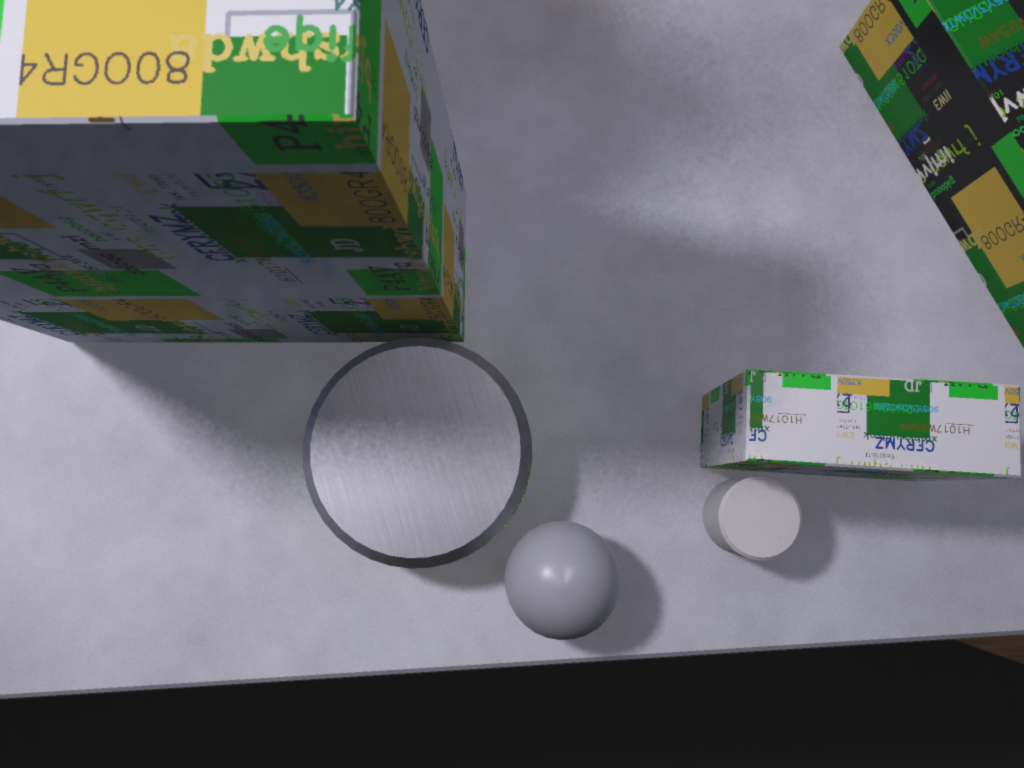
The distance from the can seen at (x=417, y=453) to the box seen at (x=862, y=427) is 15.0 centimetres.
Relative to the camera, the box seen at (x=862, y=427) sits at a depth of 24.7 centimetres.
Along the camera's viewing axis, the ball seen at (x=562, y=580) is 27.2 centimetres out.
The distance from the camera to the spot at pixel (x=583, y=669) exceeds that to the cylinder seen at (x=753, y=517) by 76.3 centimetres.
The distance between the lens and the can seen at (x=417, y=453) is 28.8 centimetres.
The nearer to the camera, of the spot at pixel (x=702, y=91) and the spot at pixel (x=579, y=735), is the spot at pixel (x=702, y=91).
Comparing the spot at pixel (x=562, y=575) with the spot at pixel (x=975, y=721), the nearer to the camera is the spot at pixel (x=562, y=575).
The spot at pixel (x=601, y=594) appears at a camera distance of 27.6 centimetres.
